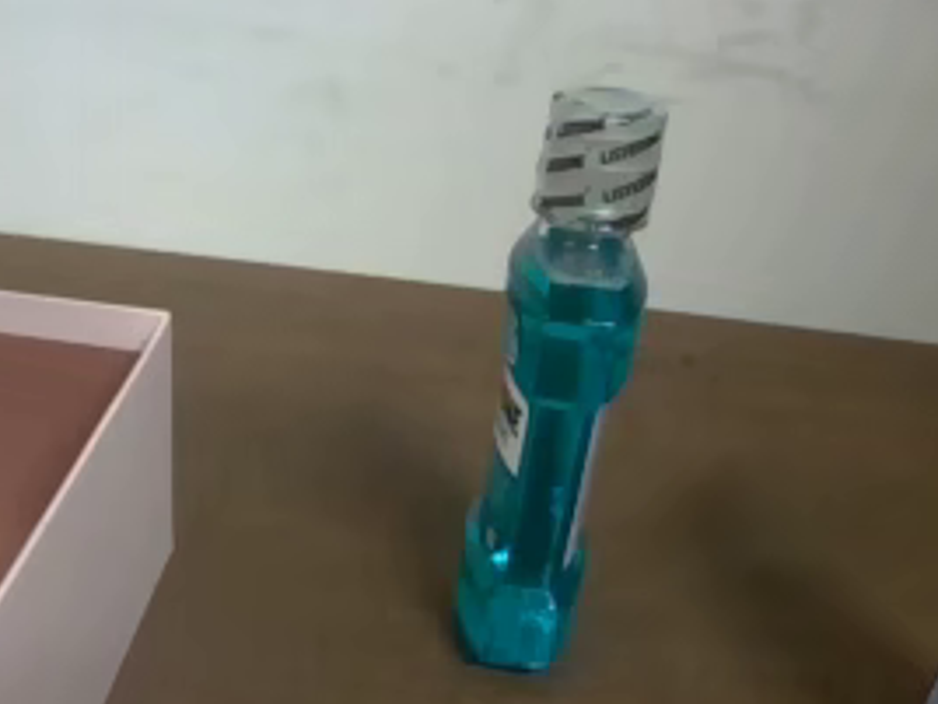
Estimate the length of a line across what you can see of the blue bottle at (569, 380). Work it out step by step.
Physical size ≈ 3.1 cm
Opposite edges: (506, 370), (616, 388)
Size in pixels = √((616 - 506)² + (388 - 370)²) = 111 px
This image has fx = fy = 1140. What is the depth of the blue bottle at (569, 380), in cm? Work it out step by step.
Depth = focal length × physical size / size in pixels = 1140 × 3.1 / 111 = 31.8 cm
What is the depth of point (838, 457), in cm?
50.0
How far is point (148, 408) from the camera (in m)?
0.344
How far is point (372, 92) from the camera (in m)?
0.585
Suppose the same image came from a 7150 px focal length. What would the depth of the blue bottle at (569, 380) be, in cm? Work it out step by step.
Depth = focal length × physical size / size in pixels = 7150 × 3.1 / 111 = 199.7 cm
